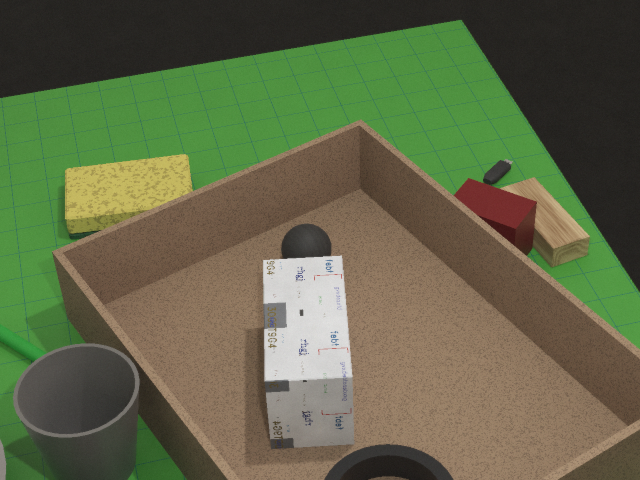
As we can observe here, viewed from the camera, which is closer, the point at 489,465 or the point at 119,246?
the point at 489,465

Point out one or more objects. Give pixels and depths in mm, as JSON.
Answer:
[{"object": "cup", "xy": [80, 405], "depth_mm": 939}, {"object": "plug", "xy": [497, 172], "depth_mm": 1164}]

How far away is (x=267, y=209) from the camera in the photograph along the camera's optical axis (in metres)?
1.107

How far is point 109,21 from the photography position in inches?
122.08

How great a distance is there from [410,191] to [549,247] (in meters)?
0.127

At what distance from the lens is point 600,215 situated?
2.486 meters

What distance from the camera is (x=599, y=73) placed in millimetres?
2855

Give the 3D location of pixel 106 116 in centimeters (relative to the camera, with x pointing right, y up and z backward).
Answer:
(-21.5, 12.4, -126.8)

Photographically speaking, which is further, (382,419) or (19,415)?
(382,419)

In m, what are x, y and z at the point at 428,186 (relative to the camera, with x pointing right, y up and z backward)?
(0.091, 0.045, -1.052)

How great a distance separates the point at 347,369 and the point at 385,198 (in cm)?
27.1

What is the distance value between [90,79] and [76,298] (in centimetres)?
199.2

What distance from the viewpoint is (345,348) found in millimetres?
907

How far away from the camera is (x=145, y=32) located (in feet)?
10.028

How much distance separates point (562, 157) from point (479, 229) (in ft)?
5.482

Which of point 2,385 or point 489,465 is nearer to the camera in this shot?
point 489,465

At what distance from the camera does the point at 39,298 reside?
1.071 m

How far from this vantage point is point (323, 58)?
4.372 ft
